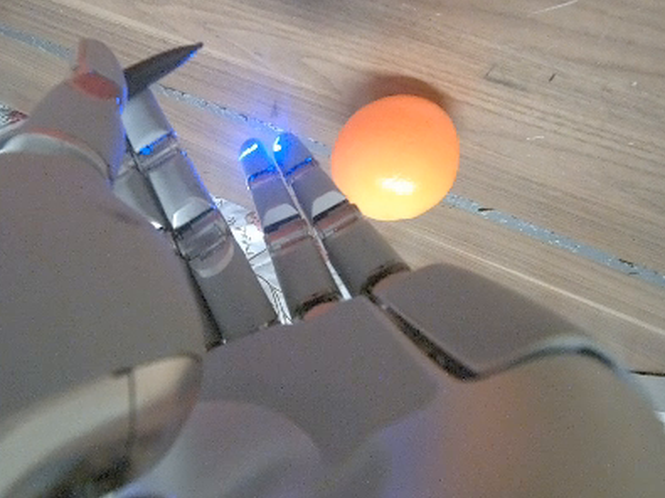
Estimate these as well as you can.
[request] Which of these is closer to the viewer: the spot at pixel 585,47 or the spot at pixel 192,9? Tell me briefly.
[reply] Going with the spot at pixel 585,47.
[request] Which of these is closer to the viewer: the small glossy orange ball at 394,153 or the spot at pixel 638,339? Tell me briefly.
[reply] Going with the small glossy orange ball at 394,153.
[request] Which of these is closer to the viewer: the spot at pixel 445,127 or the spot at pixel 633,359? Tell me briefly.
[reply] Going with the spot at pixel 445,127.
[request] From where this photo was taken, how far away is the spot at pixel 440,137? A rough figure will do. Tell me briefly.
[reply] Around 23cm.
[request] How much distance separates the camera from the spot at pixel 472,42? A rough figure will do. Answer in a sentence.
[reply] It's about 21cm away.
